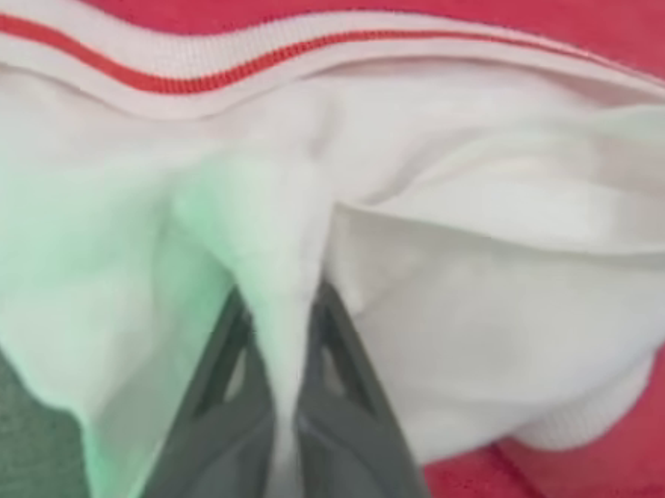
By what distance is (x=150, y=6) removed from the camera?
0.153 m

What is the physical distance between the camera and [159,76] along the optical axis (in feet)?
0.483

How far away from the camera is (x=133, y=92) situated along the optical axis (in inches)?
5.50

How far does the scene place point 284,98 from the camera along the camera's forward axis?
16.1 cm

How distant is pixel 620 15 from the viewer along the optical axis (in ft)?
0.748

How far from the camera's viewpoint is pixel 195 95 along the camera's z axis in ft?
0.490
